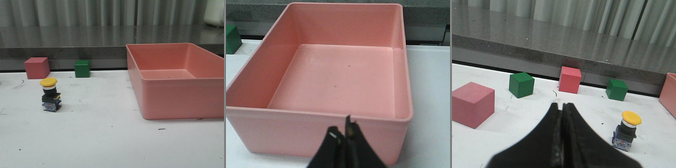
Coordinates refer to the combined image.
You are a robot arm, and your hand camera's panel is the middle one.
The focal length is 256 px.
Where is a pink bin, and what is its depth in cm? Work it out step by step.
Location: (315, 133)
Edges: (232, 82), (410, 84)
Span in pixels = sqrt((410 - 232)^2 + (84 - 82)^2) = 178 px
Real span ≈ 23.7 cm
Depth = focal length * real span / span in pixels = 256 * 23.7 / 178 = 34.1 cm
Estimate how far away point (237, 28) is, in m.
0.631
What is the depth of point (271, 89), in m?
0.464
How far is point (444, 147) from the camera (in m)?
0.372
